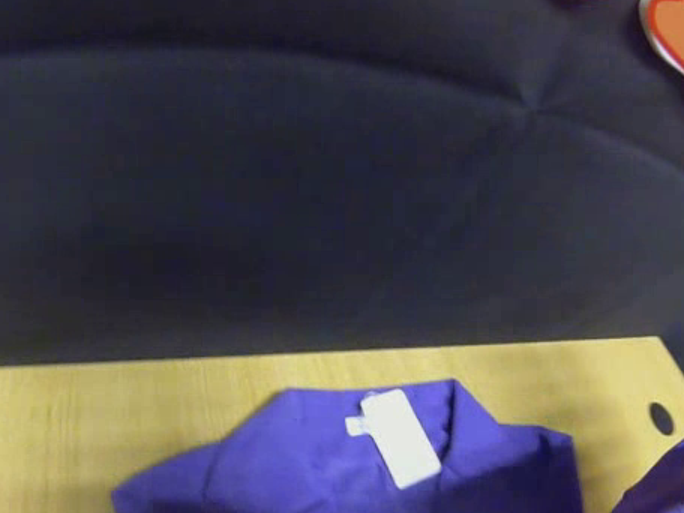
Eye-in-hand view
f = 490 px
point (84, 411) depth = 0.347 m
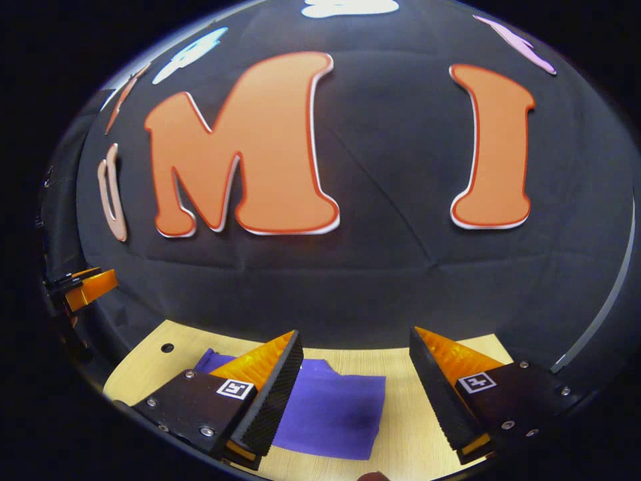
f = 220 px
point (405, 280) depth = 0.322 m
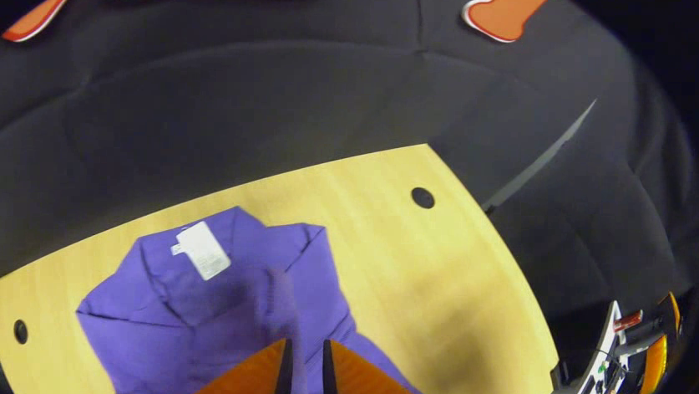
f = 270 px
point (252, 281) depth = 0.352 m
